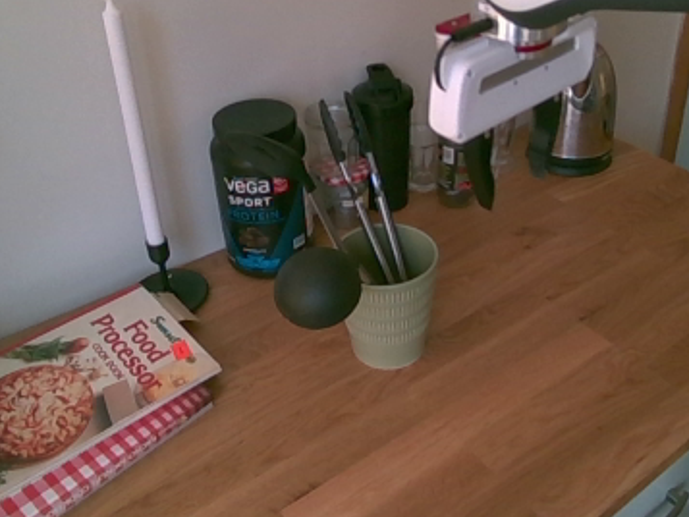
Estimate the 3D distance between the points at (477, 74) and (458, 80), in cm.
2.2
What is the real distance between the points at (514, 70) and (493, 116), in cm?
4.6
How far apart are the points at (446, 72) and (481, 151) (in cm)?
10.1
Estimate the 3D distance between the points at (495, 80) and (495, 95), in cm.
1.4
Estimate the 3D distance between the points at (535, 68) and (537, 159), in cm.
12.0
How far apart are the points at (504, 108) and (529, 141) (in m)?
0.104
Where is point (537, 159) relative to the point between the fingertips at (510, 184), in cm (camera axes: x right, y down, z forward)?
2.9, -2.6, 0.6
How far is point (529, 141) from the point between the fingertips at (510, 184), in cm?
4.9
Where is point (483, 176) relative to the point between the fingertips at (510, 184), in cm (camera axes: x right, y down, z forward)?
-3.4, -0.8, -4.8
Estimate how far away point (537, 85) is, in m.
0.714
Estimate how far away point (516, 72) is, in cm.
68.8
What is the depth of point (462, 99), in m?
0.651
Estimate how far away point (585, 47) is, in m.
0.741
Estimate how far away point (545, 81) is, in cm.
72.0
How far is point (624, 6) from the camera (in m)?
0.475
